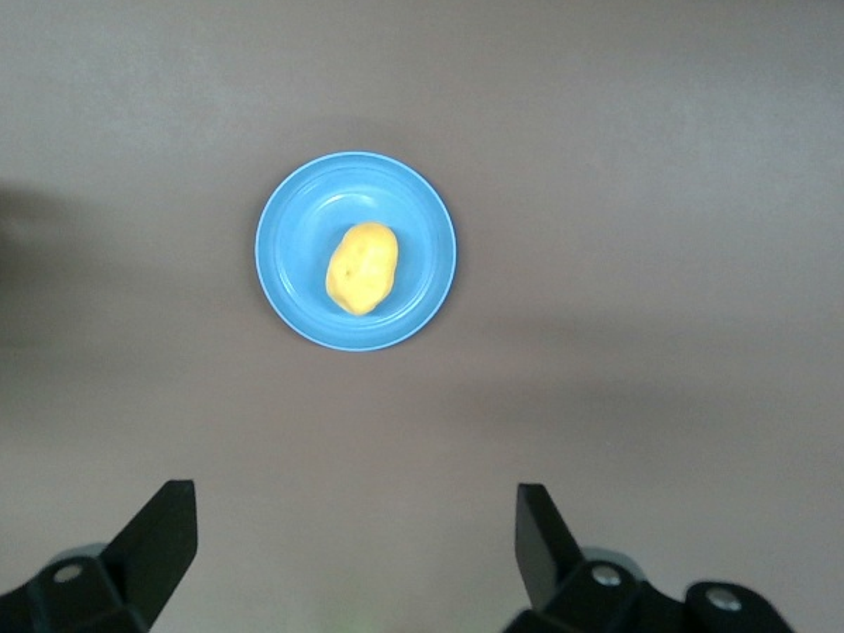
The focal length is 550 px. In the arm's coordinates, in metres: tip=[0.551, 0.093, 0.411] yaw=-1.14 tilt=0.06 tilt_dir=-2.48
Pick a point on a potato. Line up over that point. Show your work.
Potato: at (360, 267)
Spot straight below the gripper: (376, 293)
Offset right in the image: about -0.014 m
Offset up in the image: about 0.025 m
Image right, in the arm's axes = (cos(yaw), sin(yaw)) = (cos(-1.14), sin(-1.14)) = (0.418, -0.909)
Image up, in the arm's axes = (-sin(yaw), cos(yaw)) = (0.909, 0.418)
Move = offset right * image right + offset up * image up = -0.014 * (0.418, -0.909) + 0.025 * (0.909, 0.418) = (0.017, 0.023) m
New position = tip + move = (0.551, 0.093) + (0.017, 0.023) = (0.568, 0.116) m
Length of the move = sqrt(0.017^2 + 0.023^2) = 0.029 m
Lined up to begin with (within 0.02 m)? 0.029 >= 0.02, so no
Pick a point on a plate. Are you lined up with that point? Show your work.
Plate: at (290, 248)
Spot straight below the gripper: (376, 293)
Offset right in the image: about -0.087 m
Offset up in the image: about 0.041 m
Image right, in the arm's axes = (cos(yaw), sin(yaw)) = (cos(-1.14), sin(-1.14)) = (0.418, -0.909)
Image up, in the arm's axes = (-sin(yaw), cos(yaw)) = (0.909, 0.418)
Move = offset right * image right + offset up * image up = -0.087 * (0.418, -0.909) + 0.041 * (0.909, 0.418) = (0.001, 0.096) m
New position = tip + move = (0.551, 0.093) + (0.001, 0.096) = (0.552, 0.189) m
Length of the move = sqrt(0.001^2 + 0.096^2) = 0.096 m
Lined up (within 0.02 m)? 0.096 >= 0.02, so no
